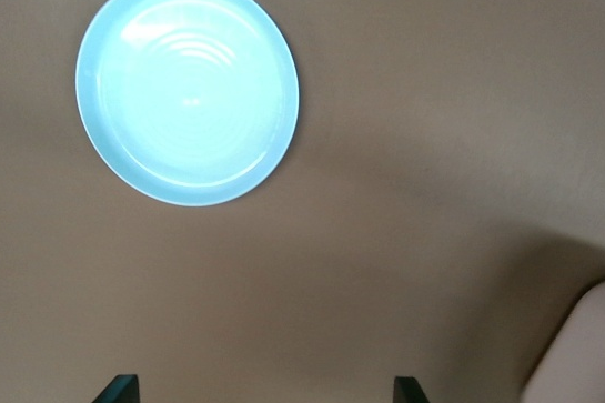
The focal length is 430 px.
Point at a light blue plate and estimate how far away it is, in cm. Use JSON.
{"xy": [187, 86], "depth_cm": 36.7}
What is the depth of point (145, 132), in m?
0.378
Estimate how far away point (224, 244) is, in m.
0.418
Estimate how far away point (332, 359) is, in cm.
46.3
